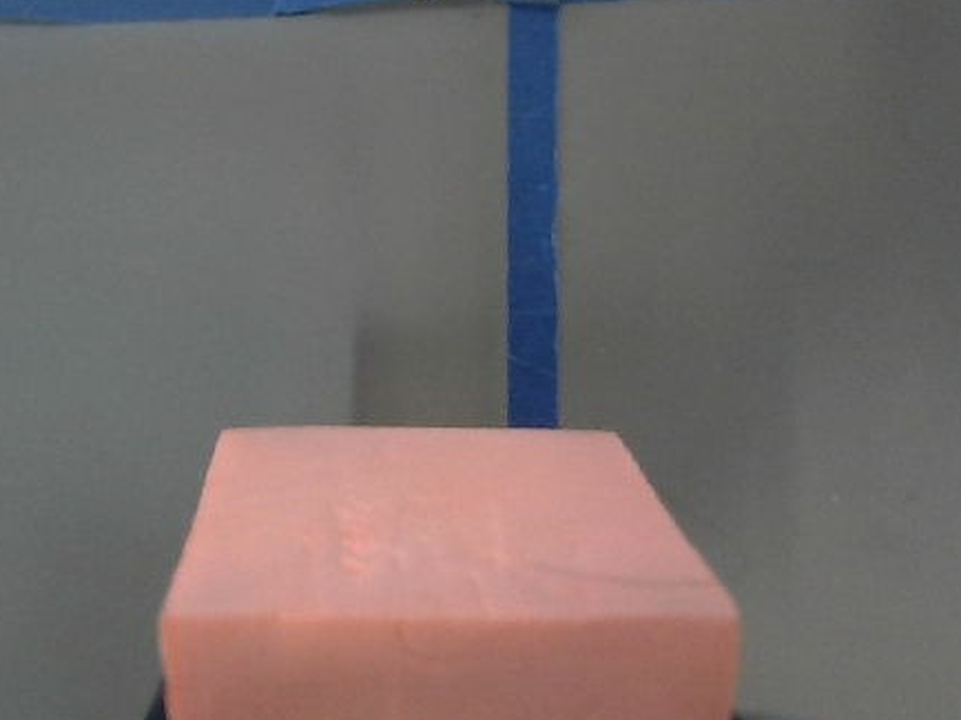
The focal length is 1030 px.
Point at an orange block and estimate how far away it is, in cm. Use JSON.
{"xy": [443, 621], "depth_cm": 10.4}
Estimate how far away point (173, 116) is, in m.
0.21
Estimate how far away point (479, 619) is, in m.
0.10
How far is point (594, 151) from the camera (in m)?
0.20
